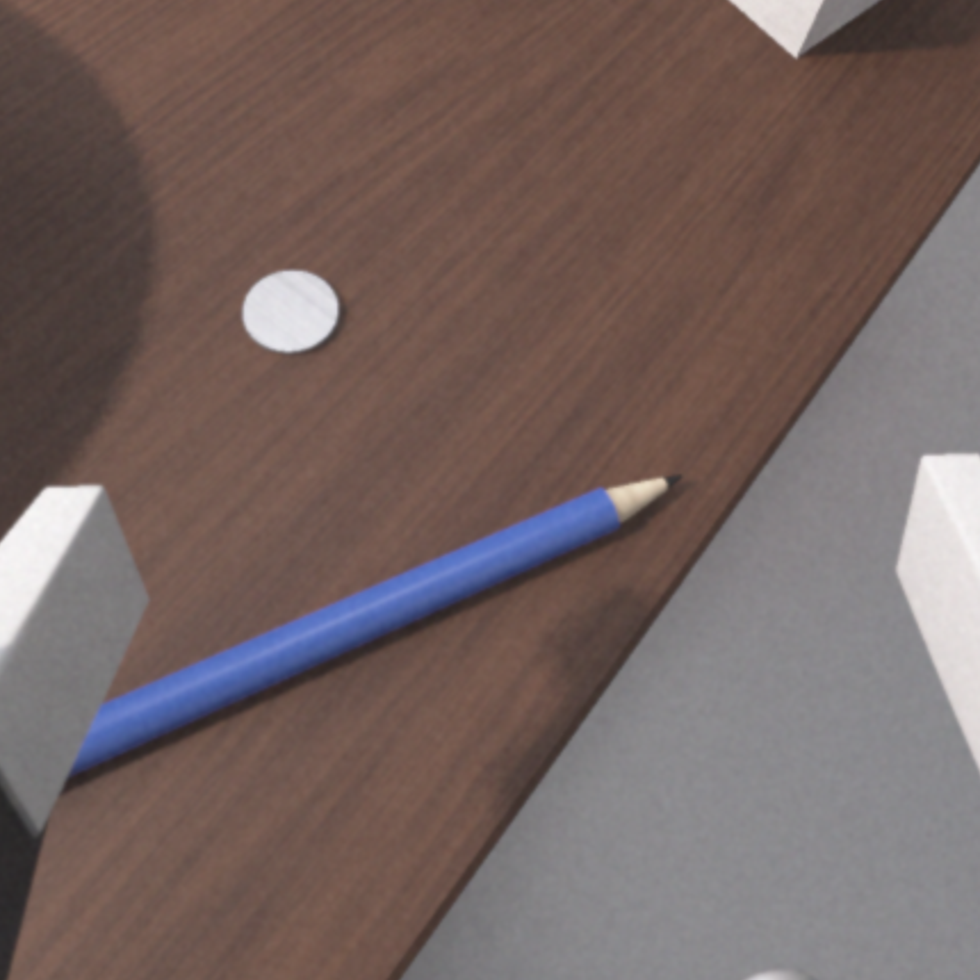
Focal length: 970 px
Query: In this wrist-cam shot, is the coin at (290,313) right of the fingers? Return JSON.
Result: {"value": false}
Query: In this wrist-cam shot, is the pen at (356,621) right of the fingers? Return JSON.
Result: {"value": false}
Query: In this wrist-cam shot, is pixel (589,108) right of the fingers? Return JSON.
Result: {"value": true}
Query: In this wrist-cam shot, is pixel (593,283) right of the fingers? Return JSON.
Result: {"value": true}
Query: Going 200 millimeters along the direction the fingers point: short of the coin at (290,313) still? Return JSON.
Result: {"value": false}
Query: 20 millimeters forward along the gripper axis — would that still leave it short of the pen at (356,621)? Return JSON.
Result: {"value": true}
